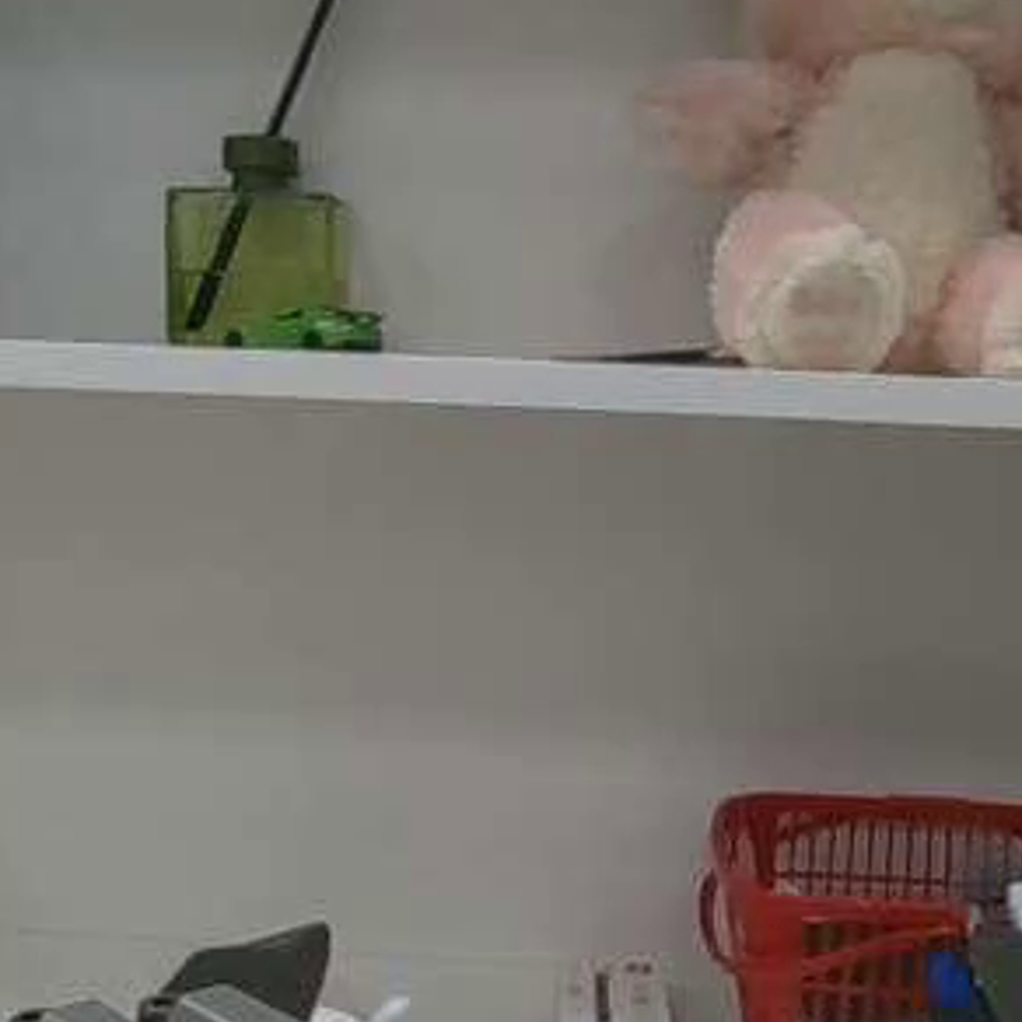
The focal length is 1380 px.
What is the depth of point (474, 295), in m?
0.759
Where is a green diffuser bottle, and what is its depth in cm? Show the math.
Location: (264, 239)
Endpoints: (169, 239), (344, 239)
Size in the image = 344 - 169 = 175 px
Actual size ~ 9.3 cm
Depth = focal length * actual size / size in the image = 1380 * 9.3 / 175 = 73.3 cm
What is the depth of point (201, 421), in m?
0.540
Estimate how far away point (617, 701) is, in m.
0.790
